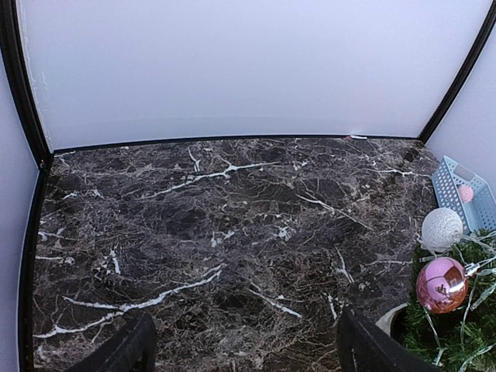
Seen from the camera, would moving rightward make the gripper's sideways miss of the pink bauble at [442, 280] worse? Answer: no
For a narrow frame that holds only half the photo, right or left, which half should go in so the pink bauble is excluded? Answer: left
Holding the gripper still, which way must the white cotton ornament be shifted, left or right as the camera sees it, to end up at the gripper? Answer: left
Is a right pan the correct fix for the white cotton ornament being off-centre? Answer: yes
